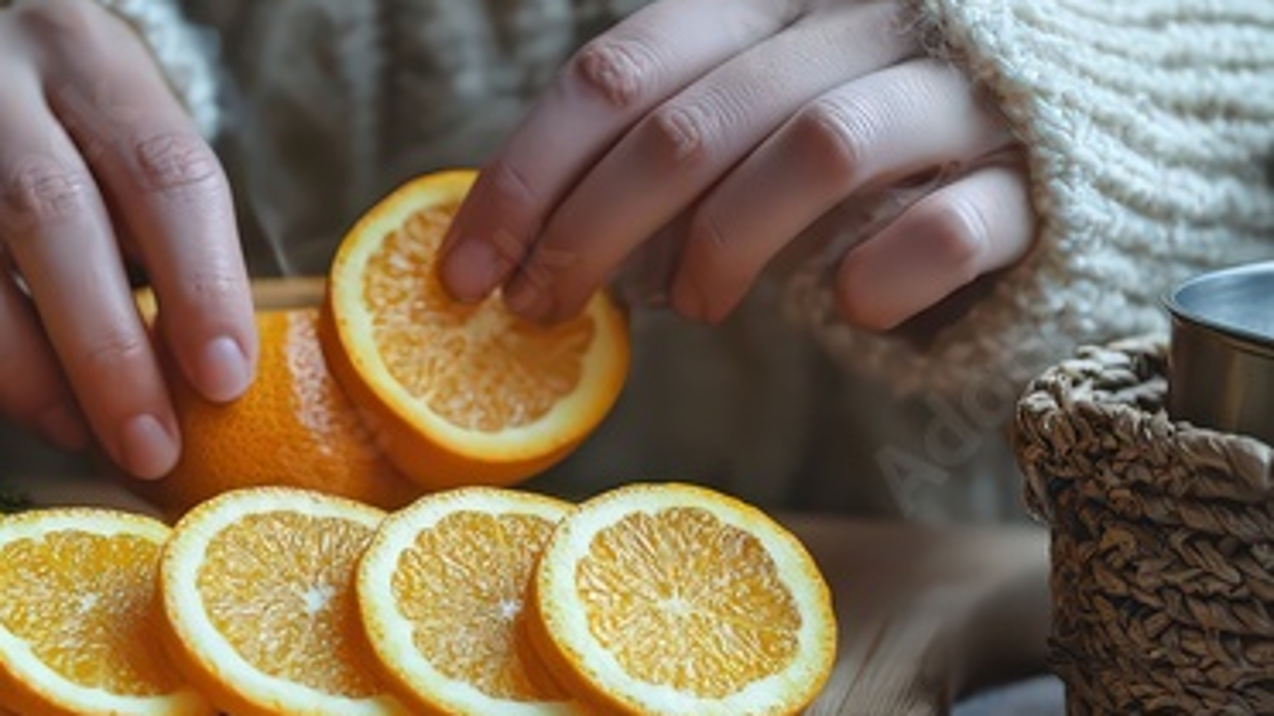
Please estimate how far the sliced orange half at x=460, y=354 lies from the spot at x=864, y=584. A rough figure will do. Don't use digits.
thirteen centimetres
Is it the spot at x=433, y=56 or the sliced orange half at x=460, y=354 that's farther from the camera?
the spot at x=433, y=56
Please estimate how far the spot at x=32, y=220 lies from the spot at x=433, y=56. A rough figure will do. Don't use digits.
nineteen centimetres
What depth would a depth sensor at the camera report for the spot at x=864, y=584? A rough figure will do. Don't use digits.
eighty-four centimetres
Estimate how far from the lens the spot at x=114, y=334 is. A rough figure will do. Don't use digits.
eighty centimetres
